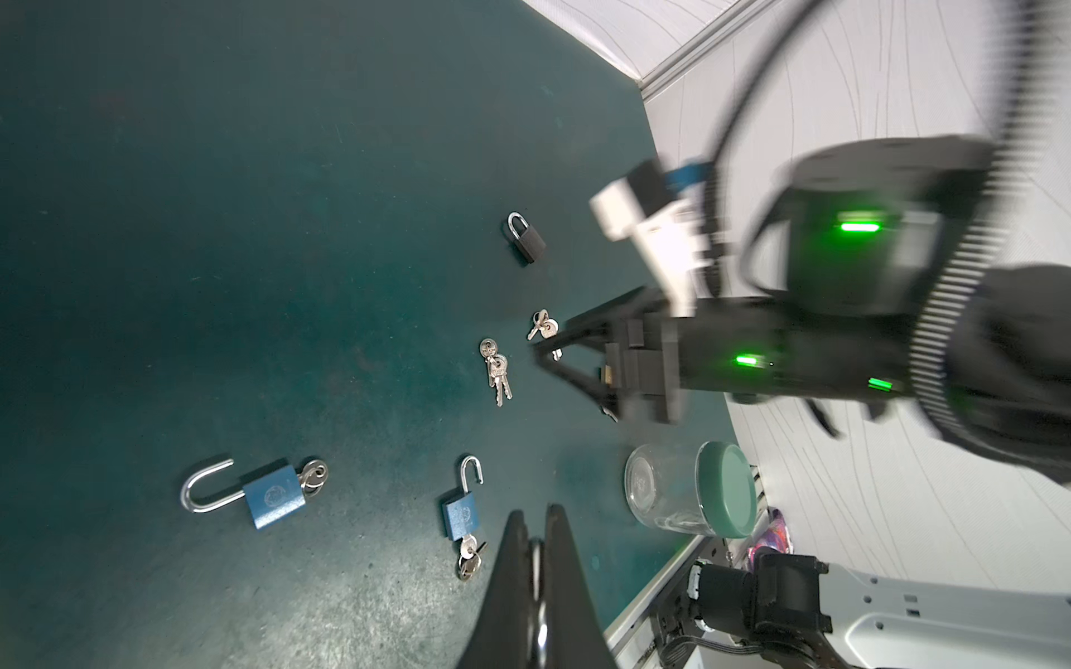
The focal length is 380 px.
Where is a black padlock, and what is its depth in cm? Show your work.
Pixel: (530, 242)
Endpoints: (509, 216), (540, 256)
Span in the image = √((540 − 509)² + (256 − 216)²) = 51 px
Physical span ≈ 5.2 cm
Depth = focal length × physical span / span in the image = 380 × 5.2 / 51 = 38.7 cm
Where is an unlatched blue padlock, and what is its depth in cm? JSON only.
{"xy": [459, 512], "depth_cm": 27.6}
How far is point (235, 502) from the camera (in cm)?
20.3
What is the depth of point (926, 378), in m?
0.17
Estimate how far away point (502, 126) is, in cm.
43.1
